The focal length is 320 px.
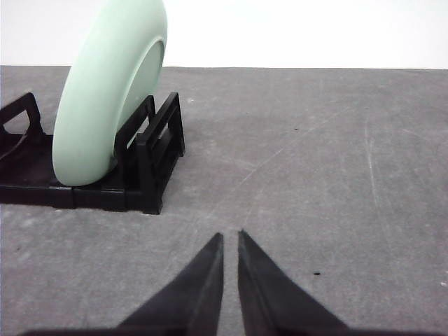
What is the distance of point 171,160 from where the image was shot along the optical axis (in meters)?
0.357

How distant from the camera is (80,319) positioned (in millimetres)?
216

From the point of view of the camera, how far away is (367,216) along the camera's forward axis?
296 millimetres

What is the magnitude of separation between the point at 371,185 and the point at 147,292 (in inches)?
9.67

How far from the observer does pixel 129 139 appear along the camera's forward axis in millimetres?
283

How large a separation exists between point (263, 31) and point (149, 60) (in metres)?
0.431

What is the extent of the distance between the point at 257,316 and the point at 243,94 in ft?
1.673

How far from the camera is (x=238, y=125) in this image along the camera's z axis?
45.9cm

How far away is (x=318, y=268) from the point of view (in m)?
0.249

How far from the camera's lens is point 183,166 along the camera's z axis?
0.372 m

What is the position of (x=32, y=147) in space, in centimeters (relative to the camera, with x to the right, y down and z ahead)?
(-24.1, -2.4, 38.8)

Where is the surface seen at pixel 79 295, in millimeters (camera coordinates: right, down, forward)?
(-110, 93, 232)

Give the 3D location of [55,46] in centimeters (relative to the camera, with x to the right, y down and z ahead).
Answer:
(-38.3, -26.5, 69.8)

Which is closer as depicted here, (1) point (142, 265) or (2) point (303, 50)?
(1) point (142, 265)

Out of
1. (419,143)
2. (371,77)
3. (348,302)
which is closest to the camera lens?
(348,302)

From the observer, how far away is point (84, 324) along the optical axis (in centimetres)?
21.3

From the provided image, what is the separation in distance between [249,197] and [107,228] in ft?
0.450

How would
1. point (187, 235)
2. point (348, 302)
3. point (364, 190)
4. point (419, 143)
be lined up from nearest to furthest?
1. point (348, 302)
2. point (187, 235)
3. point (364, 190)
4. point (419, 143)

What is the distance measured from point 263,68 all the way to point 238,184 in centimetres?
41.2

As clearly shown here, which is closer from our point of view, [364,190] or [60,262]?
[60,262]

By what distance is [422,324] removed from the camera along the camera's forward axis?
209mm

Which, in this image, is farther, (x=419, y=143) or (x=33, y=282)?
(x=419, y=143)

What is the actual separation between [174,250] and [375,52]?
0.600m
